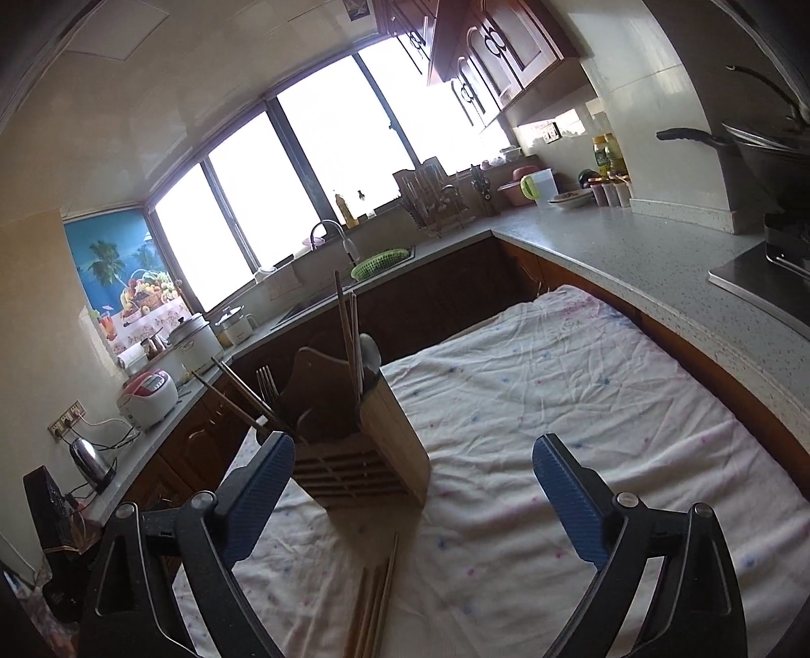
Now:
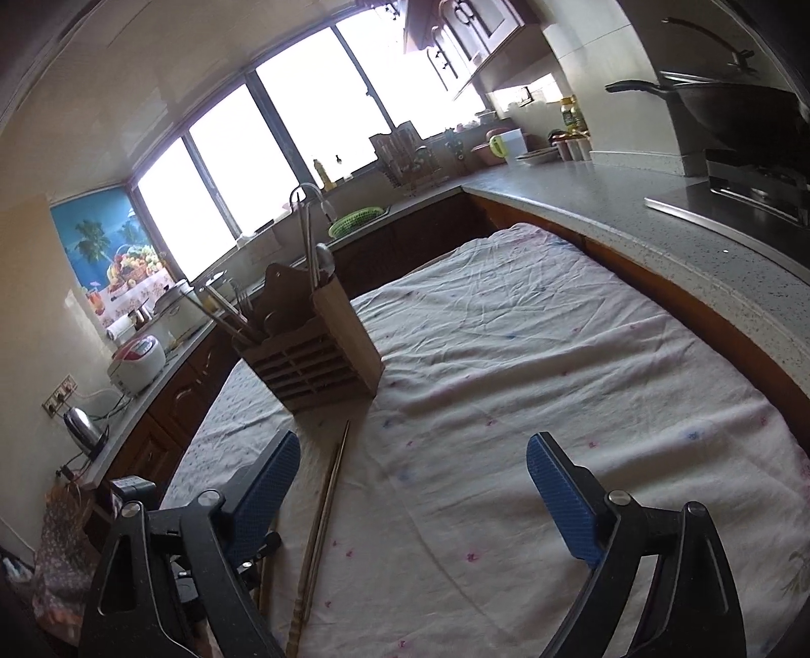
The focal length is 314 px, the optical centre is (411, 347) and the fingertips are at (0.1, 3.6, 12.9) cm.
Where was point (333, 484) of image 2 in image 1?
[384, 605]
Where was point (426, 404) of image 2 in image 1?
[487, 528]
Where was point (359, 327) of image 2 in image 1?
[407, 430]
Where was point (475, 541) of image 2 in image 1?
out of view
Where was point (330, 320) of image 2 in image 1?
[379, 435]
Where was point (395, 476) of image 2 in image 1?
[456, 607]
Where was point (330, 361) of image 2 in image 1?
[376, 473]
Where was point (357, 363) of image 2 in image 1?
[406, 475]
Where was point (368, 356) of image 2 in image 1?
[416, 461]
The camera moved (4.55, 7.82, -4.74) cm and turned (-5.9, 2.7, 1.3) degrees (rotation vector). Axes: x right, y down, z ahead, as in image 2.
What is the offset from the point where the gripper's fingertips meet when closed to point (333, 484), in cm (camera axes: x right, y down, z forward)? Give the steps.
Match in image 1: (384, 605)
Lens distortion: too large to triangulate
Depth ≈ 27.1 cm
Right of the camera ≈ -7.4 cm
Down from the camera ≈ 13.0 cm
Offset = (right, down, depth) - fingertips = (-7.4, 13.0, 27.1) - (0.1, 3.6, 12.9) = (-7.5, 9.4, 14.2) cm
Between the fingers? no
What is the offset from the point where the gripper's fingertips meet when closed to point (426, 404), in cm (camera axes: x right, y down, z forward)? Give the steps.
Match in image 1: (487, 528)
Lens distortion: too large to triangulate
Depth ≈ 31.1 cm
Right of the camera ≈ 1.5 cm
Down from the camera ≈ 5.8 cm
Offset = (right, down, depth) - fingertips = (1.5, 5.8, 31.1) - (0.1, 3.6, 12.9) = (1.4, 2.2, 18.2) cm
Between the fingers? no
